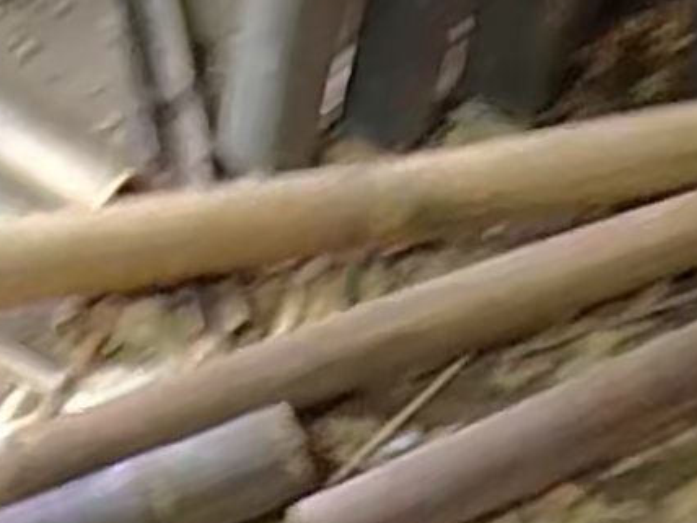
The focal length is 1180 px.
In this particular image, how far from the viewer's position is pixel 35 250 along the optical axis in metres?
0.741

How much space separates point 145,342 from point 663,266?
34.1cm

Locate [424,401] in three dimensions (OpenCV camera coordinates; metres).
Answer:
(0.047, 0.087, 0.723)

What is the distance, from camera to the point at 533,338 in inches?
29.71

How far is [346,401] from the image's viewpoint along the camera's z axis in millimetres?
714

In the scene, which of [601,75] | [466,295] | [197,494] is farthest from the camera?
[601,75]

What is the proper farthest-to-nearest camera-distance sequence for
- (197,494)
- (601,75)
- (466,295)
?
(601,75)
(466,295)
(197,494)

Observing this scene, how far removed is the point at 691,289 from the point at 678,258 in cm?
2.8

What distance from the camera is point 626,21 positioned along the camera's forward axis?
3.083ft

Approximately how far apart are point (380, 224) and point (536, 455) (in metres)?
0.187

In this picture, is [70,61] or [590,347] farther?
[70,61]

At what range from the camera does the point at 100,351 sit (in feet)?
2.529

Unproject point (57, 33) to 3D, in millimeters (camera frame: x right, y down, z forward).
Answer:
(-240, -188, 985)

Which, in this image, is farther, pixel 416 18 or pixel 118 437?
pixel 416 18

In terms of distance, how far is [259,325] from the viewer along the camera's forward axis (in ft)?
2.518

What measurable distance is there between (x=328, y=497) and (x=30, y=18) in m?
0.557

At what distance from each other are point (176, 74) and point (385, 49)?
178 mm

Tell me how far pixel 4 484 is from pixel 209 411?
0.398 feet

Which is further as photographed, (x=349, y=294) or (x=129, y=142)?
(x=129, y=142)

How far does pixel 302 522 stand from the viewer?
2.067ft

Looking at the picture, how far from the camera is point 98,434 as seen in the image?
66.9 cm

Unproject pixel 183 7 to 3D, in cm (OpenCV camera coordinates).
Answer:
(-13.5, -20.7, 97.5)

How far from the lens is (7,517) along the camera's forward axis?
624 mm
